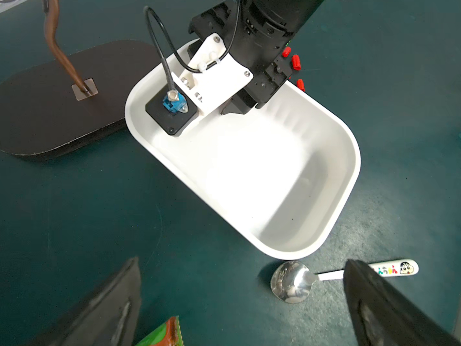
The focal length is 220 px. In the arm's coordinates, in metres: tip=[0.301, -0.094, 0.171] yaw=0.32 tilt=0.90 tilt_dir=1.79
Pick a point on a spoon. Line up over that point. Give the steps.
Spoon: at (292, 281)
Spot straight below the gripper: (228, 262)
Error right in the image ≈ 0.065 m
Error up in the image ≈ -0.015 m
Image right, in the arm's axes = (cos(yaw), sin(yaw)) = (cos(0.32), sin(0.32)) = (0.949, 0.315)
Image up, in the arm's axes = (-sin(yaw), cos(yaw)) = (-0.315, 0.949)
Move = error right × image right + error up × image up = 0.065 × (0.949, 0.315) + (-0.015) × (-0.315, 0.949) = (0.066, 0.006) m
Goal = tip + move = (0.301, -0.094) + (0.066, 0.006) = (0.367, -0.088) m
Distance to move = √(0.066² + 0.006²) = 0.066 m
Already lined up (within 0.02 m)? 0.066 ≥ 0.02, so no
